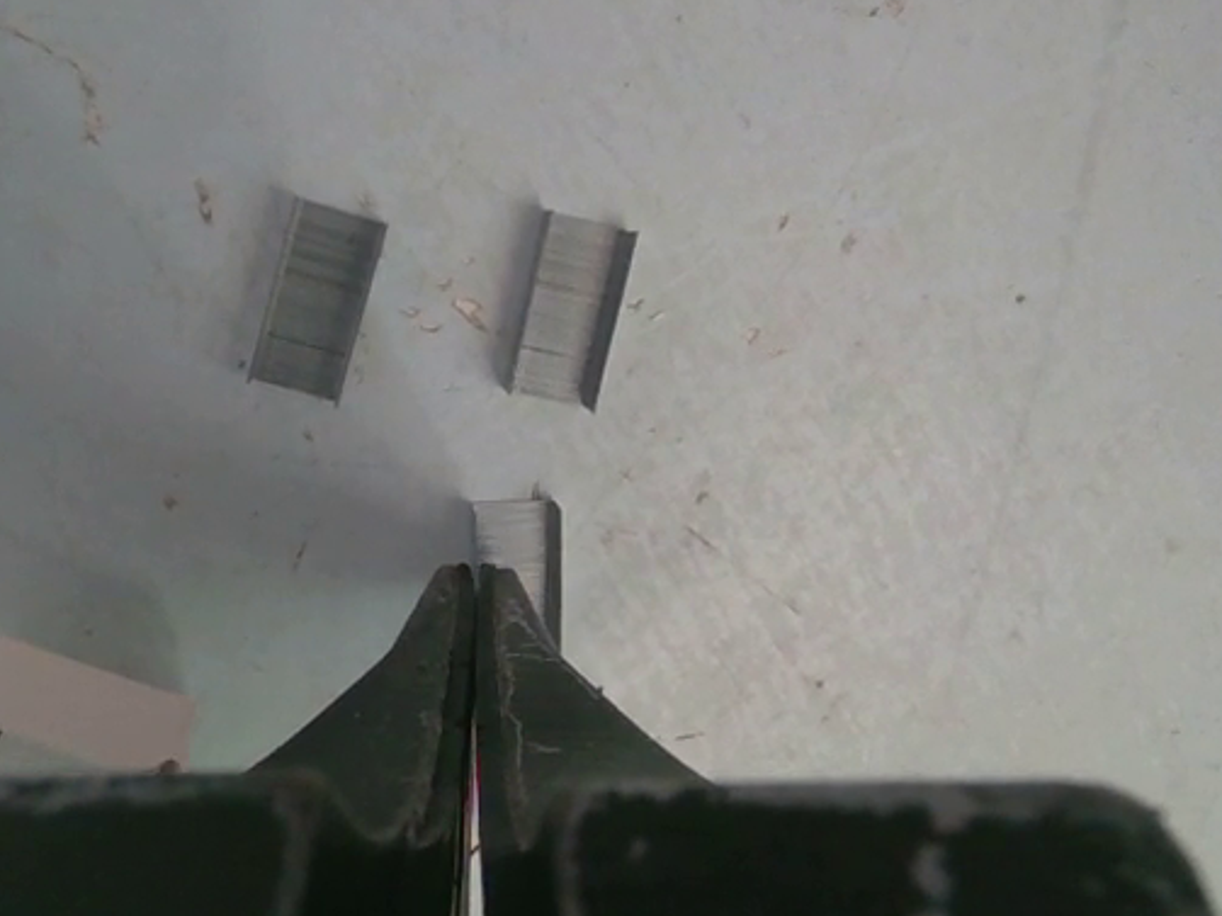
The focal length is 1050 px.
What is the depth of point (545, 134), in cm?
14.6
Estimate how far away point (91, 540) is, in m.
0.150
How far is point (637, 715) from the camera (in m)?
0.165
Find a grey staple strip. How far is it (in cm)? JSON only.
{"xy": [334, 241], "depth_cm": 14.5}
